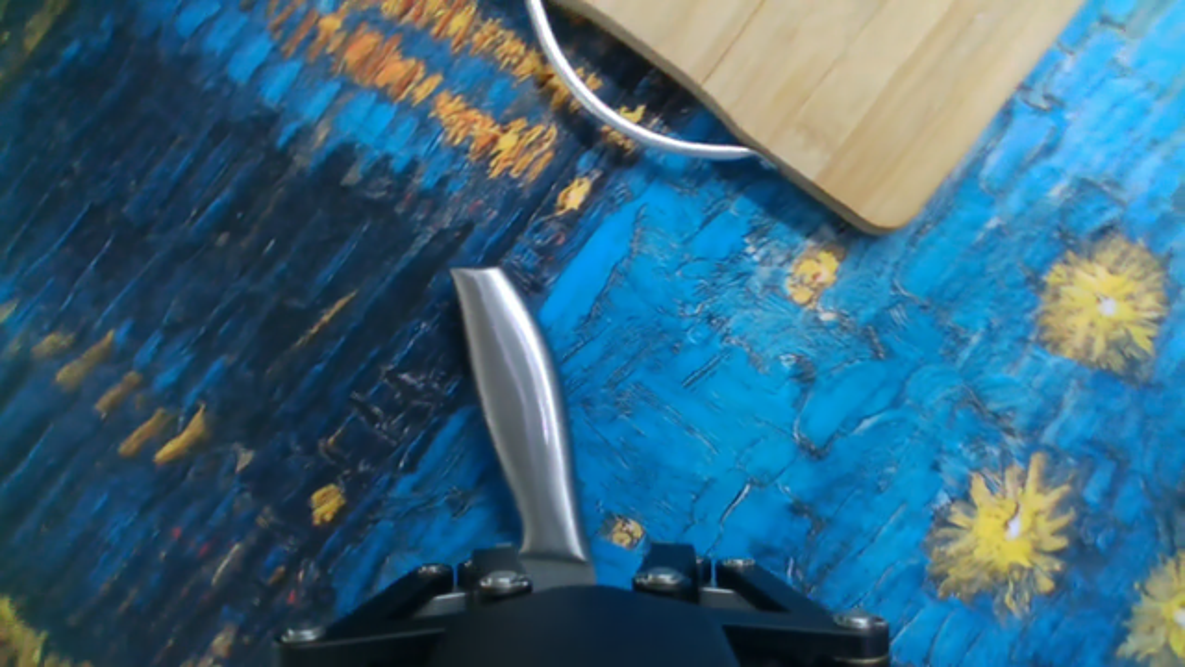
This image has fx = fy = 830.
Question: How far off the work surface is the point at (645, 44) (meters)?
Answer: 0.016

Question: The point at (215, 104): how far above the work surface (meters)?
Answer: 0.000

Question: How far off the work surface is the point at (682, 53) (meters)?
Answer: 0.016

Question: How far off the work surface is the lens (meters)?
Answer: 0.330

